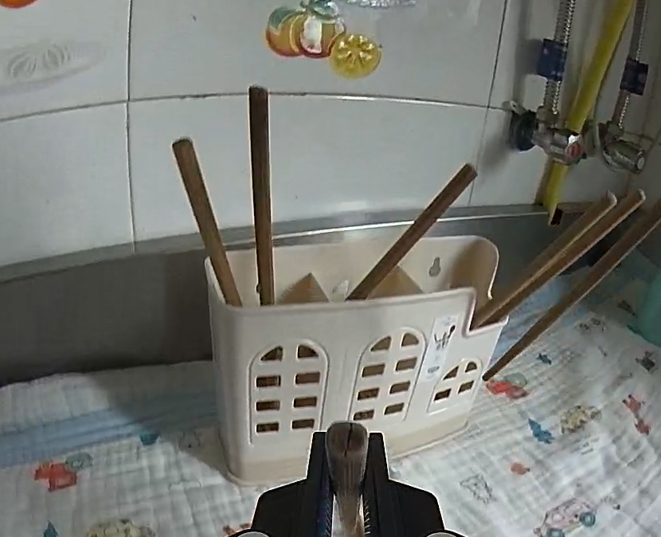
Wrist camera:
Q: 13 cm: is the spot at (425, 364) farther than that from the camera? Write 1 for yes and 0 for no.
A: 1
Q: So how far is the spot at (613, 310) from the spot at (604, 72) in centimeters? Leave out the unit.
A: 30.6
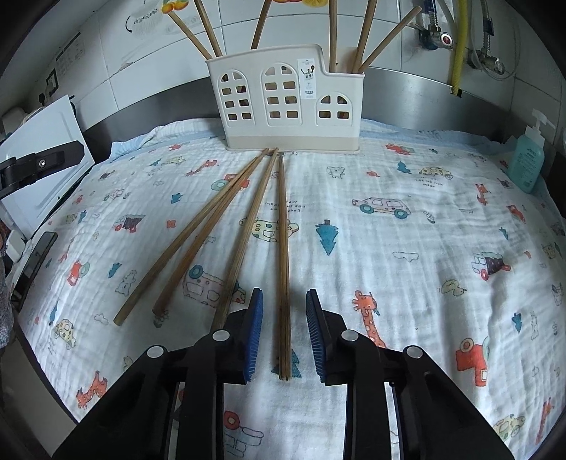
Q: 8 cm: is the spot at (435, 289) farther than that from the camera? Write 1 for yes and 0 for no.
A: 1
Q: So how far is the spot at (310, 167) from the spot at (399, 259) in centimeters? Leave out the unit.
A: 14.5
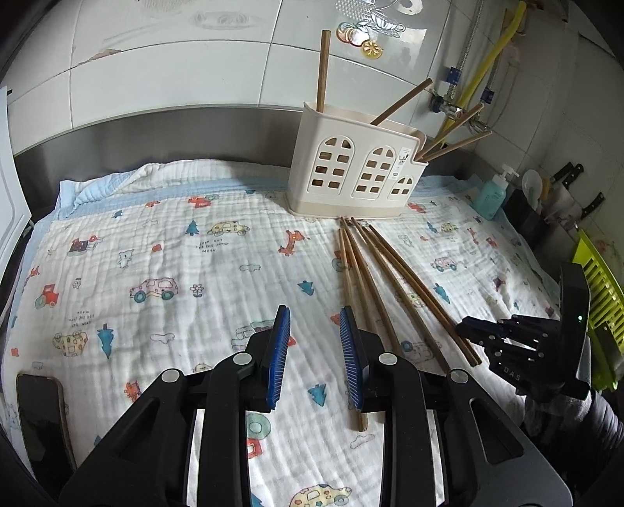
Q: 50 cm: is the spot at (373, 69) farther than that from the camera? Write 1 for yes and 0 for no.
A: 0
Q: So how far is the spot at (243, 216) from the spot at (384, 73) in centimeters? Leave out the unit.
A: 37.1
